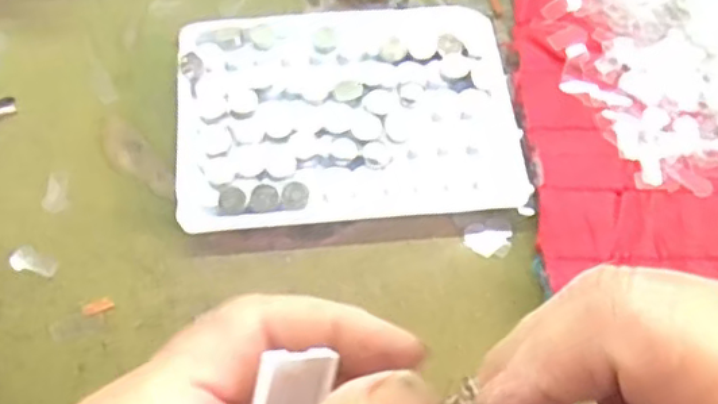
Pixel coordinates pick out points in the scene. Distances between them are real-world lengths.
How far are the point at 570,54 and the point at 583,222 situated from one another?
0.08 meters

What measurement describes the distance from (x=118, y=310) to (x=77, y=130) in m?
0.08

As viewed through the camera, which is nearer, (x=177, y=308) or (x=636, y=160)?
(x=177, y=308)

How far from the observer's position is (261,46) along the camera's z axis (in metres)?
0.32

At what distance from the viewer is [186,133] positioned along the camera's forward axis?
29.6 cm

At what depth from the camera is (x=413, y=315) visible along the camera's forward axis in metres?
0.28

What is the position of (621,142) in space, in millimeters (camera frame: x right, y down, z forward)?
(104, -24, 309)

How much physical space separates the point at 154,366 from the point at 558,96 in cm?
21.0

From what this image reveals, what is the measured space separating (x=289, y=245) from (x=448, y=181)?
0.07 metres

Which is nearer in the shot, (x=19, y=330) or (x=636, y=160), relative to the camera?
(x=19, y=330)

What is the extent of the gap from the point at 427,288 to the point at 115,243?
11.7 cm

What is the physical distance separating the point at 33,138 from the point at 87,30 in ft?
0.19

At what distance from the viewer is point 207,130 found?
297 mm

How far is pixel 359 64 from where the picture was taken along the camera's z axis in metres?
0.32

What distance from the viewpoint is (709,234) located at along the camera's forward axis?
0.957ft

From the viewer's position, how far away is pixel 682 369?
5.18 inches

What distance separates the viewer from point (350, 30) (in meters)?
0.32

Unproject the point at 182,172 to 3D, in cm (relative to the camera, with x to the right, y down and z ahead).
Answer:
(-6.5, -1.1, 28.8)

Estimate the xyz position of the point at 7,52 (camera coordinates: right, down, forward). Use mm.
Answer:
(-149, -63, 327)

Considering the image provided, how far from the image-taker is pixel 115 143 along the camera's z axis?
30.9 centimetres
